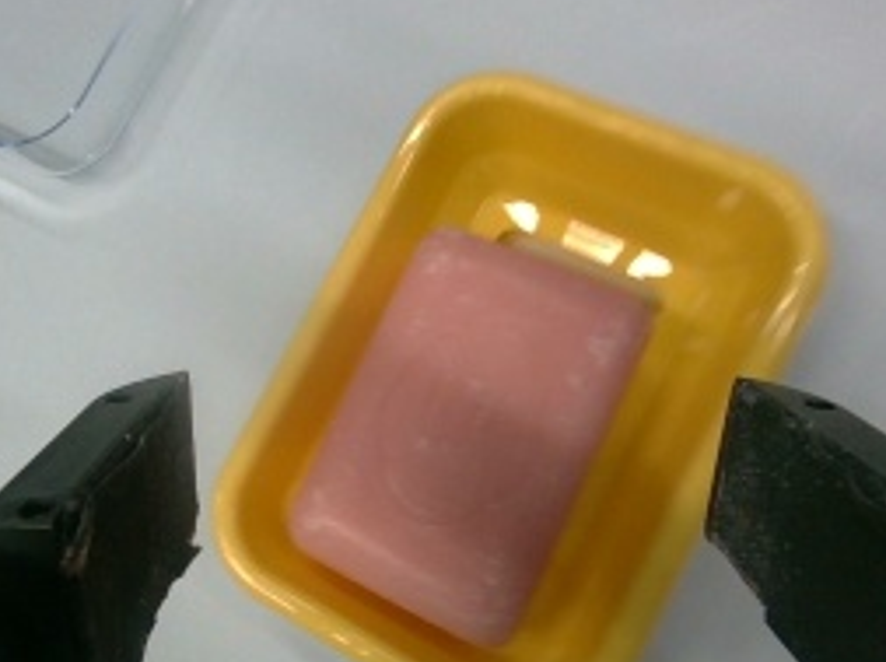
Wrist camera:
Tell me whether the yellow soap dish located at (530, 159) needs to go down or up in the image to reach the pink soap bar. Down
Is a gripper opening of 1 inch too small to fit around the pink soap bar? Yes or no? Yes
